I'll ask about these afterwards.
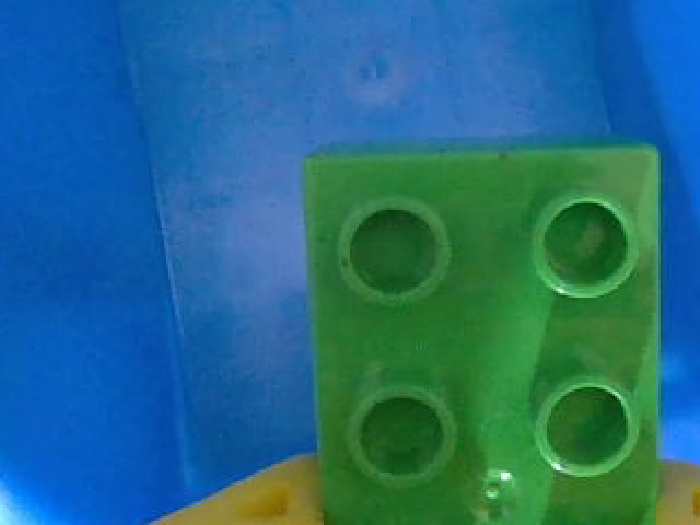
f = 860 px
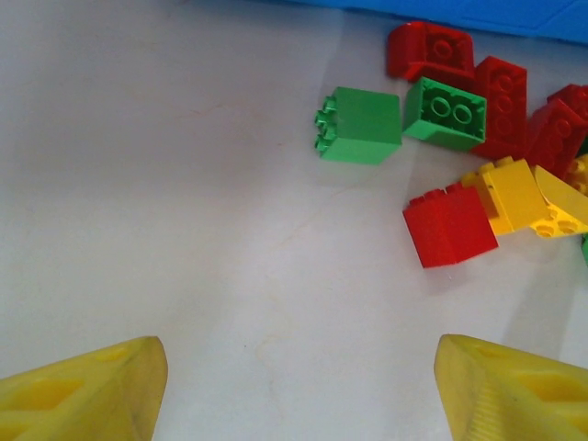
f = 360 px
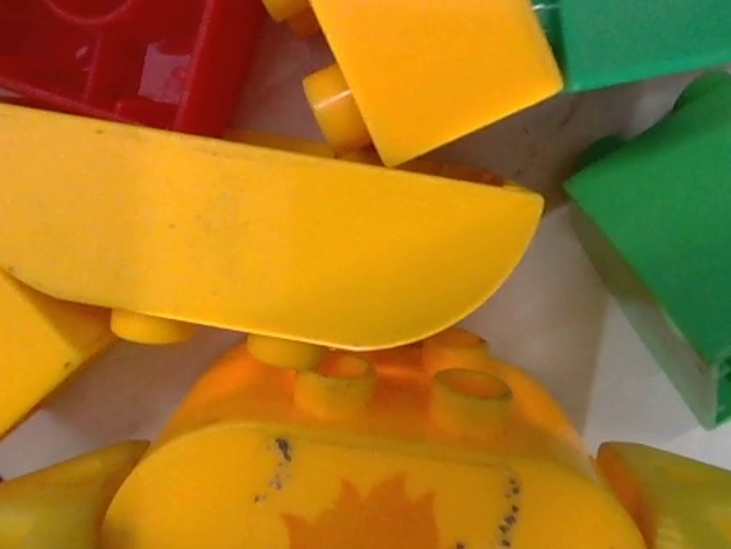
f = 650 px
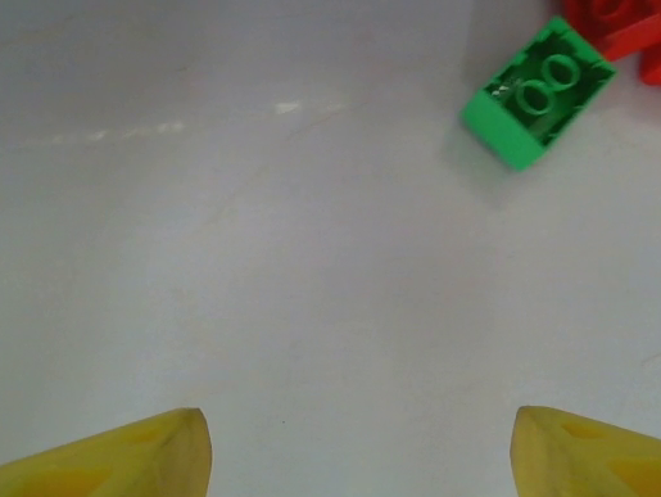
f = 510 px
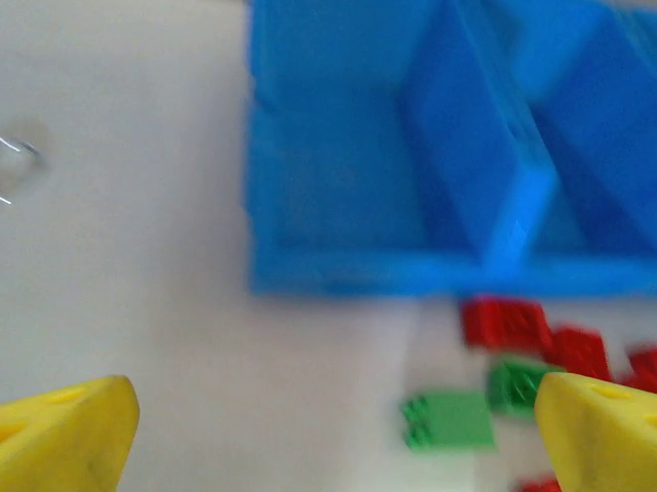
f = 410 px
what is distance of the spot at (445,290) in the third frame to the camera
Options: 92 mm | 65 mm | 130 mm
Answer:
65 mm
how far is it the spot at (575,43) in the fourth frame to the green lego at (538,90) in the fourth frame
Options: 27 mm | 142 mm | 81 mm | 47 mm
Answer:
27 mm
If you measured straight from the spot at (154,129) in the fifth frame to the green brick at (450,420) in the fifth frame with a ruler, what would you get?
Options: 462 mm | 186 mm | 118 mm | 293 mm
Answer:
293 mm
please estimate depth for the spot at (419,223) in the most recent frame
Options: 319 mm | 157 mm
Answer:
319 mm
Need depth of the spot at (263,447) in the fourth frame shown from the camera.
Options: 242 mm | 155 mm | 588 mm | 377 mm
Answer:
155 mm
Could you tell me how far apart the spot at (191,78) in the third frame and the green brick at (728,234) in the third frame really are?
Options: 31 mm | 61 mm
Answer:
61 mm
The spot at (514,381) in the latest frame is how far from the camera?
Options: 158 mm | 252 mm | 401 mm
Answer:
252 mm
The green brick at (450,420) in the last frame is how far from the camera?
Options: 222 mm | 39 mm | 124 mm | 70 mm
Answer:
222 mm
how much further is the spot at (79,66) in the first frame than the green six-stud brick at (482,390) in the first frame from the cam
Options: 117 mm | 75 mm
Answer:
117 mm
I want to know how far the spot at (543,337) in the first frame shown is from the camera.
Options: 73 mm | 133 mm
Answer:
73 mm
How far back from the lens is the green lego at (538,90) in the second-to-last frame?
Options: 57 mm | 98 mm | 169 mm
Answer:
169 mm
